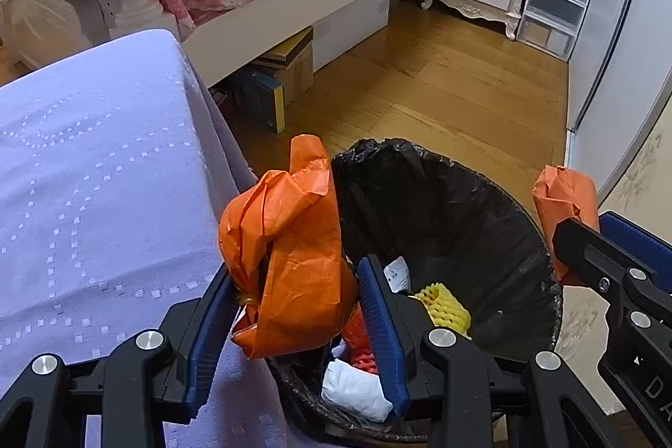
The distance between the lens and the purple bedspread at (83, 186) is 7 in.
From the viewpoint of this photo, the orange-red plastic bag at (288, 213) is 4 in away.
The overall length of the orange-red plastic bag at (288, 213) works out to 2 in.
